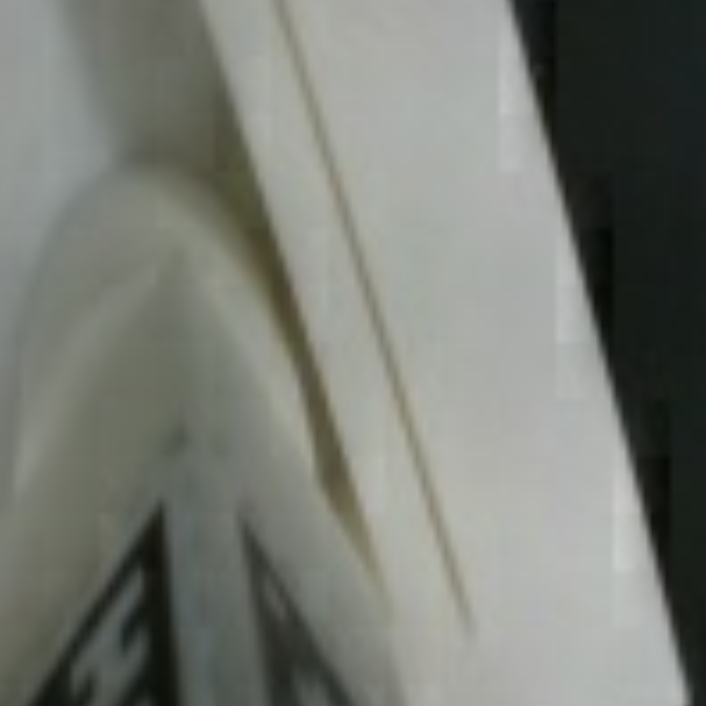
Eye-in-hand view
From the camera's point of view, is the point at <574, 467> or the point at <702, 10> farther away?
the point at <702, 10>
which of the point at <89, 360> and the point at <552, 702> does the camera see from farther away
the point at <552, 702>
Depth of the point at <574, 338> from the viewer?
0.130m
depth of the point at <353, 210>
0.121m
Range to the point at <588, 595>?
0.137m
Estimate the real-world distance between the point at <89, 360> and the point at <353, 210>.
0.030m
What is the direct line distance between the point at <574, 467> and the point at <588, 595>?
0.010m
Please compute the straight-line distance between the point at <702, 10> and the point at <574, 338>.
0.041m
